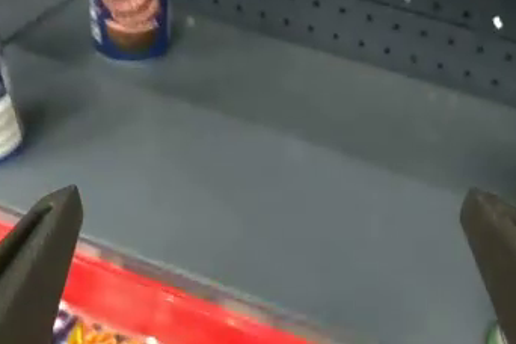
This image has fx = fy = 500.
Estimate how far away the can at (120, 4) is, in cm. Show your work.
True span ≈ 6.0 cm
Opposite edges: (89, 4), (168, 4)
Span in the image = 168 - 89 = 79 px
Distance = focal length × true span / span in the image = 500 × 6.0 / 79 = 38.0 cm
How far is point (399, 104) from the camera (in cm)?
42.2
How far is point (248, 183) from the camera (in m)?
0.338
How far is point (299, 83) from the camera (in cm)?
42.7
